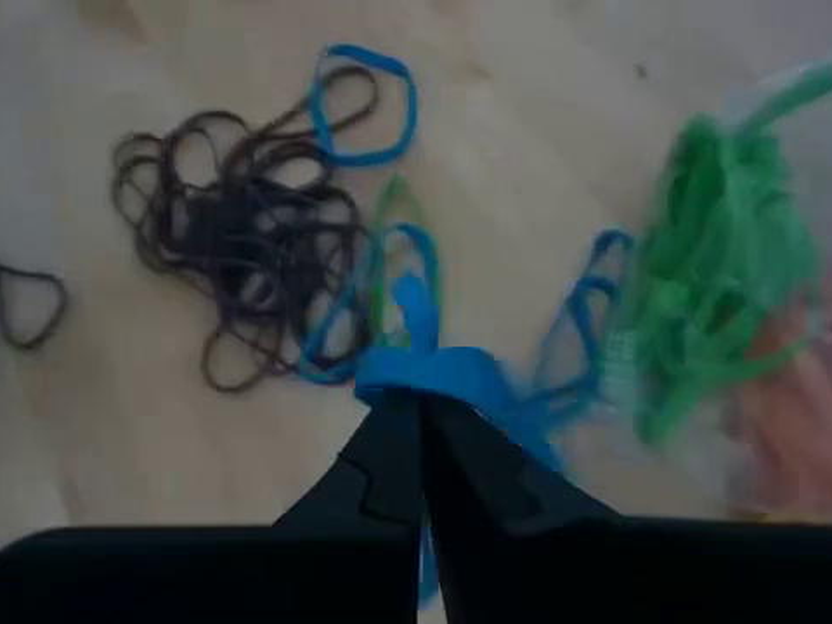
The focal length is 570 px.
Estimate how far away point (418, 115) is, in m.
0.261
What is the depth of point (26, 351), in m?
0.264
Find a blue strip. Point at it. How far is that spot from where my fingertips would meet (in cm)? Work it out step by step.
Where the fingertips would meet: pixel (414, 411), depth ≈ 10.9 cm
Blue strip: pixel (345, 51), depth ≈ 27.7 cm
Ahead = object depth − fingertip depth = 27.7 − 10.9 = 16.8 cm
Right of the fingertips ≈ -1.8 cm
Down from the fingertips ≈ -14.9 cm
Distance = √(ahead² + right² + down²) = √(16.8² + (-1.8)² + (-14.9)²) = 22.5 cm
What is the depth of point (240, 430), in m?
0.234
